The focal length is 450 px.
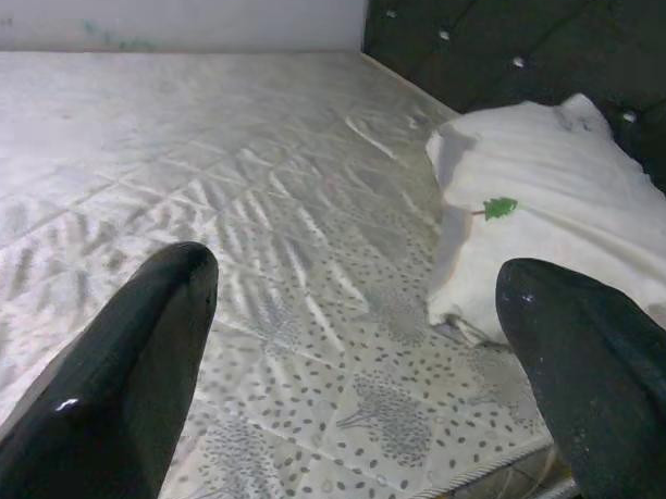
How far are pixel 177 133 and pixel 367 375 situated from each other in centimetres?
63.9

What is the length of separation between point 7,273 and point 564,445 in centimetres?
64.5

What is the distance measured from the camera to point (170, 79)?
109.4cm

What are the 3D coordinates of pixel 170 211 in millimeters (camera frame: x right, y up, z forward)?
(-250, 59, 680)

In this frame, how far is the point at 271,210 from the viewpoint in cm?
71.7

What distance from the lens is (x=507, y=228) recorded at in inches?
21.27

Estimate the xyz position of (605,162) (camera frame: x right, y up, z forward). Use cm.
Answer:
(38.5, 12.3, 62.3)

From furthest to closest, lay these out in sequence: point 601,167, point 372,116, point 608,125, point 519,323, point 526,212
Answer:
1. point 372,116
2. point 608,125
3. point 601,167
4. point 526,212
5. point 519,323

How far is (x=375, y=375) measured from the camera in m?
0.50

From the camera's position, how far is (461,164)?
27.21 inches

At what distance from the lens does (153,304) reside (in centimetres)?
7.2

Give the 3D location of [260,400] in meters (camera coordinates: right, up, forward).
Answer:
(-0.074, -0.155, 0.454)

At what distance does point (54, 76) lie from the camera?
1021 mm

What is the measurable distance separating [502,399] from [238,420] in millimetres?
286

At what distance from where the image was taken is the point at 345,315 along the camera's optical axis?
1.834 ft

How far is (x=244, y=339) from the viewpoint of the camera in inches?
20.06

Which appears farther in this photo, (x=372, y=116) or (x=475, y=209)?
(x=372, y=116)

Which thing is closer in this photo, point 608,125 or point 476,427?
point 476,427

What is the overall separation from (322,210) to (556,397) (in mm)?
665

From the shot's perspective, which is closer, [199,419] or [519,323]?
[519,323]

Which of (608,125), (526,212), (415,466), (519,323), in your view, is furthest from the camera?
(608,125)

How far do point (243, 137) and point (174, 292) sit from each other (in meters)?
0.87
